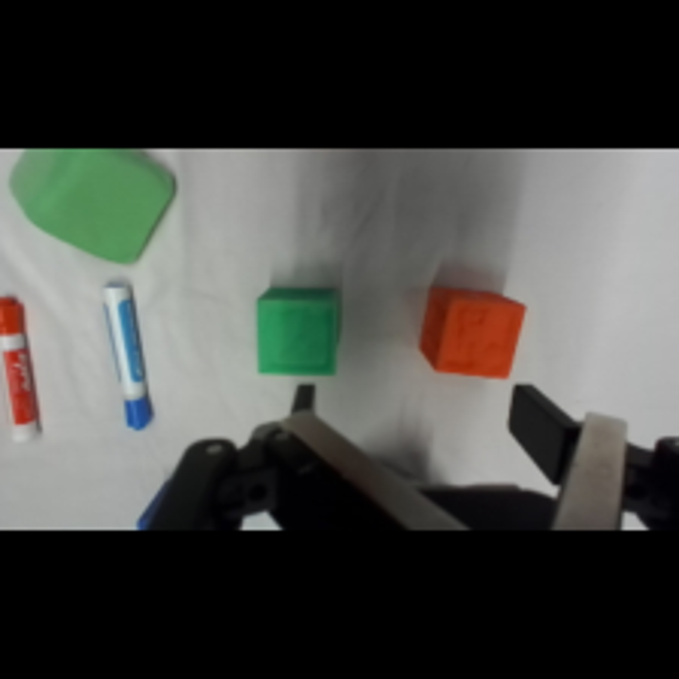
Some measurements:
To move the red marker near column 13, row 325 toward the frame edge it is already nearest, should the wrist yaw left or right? Right
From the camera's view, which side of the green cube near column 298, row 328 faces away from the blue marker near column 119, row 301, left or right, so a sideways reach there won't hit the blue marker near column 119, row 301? Right
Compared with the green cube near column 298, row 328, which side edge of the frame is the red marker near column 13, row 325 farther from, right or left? Right
